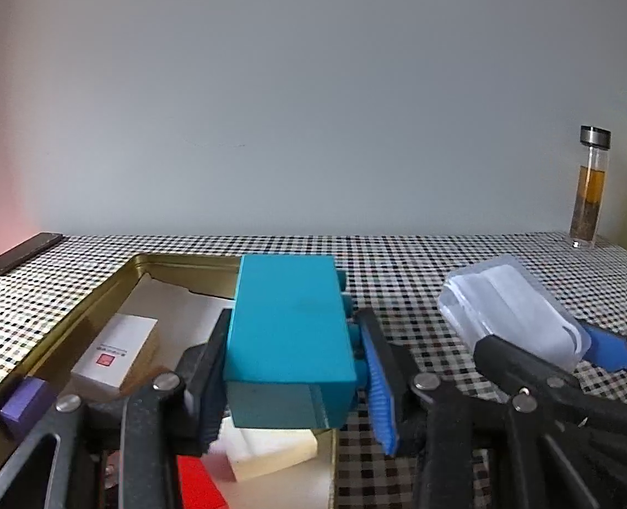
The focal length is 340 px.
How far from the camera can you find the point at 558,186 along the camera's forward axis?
495mm

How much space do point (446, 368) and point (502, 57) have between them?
0.48m

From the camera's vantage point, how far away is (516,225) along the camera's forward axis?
522mm

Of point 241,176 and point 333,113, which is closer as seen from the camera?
point 333,113

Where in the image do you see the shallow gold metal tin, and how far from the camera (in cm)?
(51, 339), 17.7 cm

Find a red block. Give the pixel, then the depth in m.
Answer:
(204, 501), 0.108 m

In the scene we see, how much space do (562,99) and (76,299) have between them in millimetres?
793

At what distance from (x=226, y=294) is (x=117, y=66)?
414 mm

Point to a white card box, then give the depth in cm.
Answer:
(116,355), 19.3 cm

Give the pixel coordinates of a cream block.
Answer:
(273, 454)

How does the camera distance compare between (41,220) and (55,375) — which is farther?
(41,220)

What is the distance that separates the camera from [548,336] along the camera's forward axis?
130mm

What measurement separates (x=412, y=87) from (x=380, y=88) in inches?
1.94

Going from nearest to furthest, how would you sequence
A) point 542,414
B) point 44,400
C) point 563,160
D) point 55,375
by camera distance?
point 542,414 → point 44,400 → point 55,375 → point 563,160

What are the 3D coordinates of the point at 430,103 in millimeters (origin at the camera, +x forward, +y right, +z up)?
(444, 177, 221)

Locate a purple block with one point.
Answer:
[25, 404]

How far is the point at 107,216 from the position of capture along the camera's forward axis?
50.2cm

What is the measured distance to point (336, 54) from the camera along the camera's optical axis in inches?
16.35

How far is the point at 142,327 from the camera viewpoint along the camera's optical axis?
0.23 metres

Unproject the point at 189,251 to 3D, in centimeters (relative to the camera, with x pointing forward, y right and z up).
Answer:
(44.9, -17.3, 0.2)

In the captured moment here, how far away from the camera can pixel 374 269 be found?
1.329ft

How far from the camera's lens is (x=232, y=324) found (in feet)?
0.34
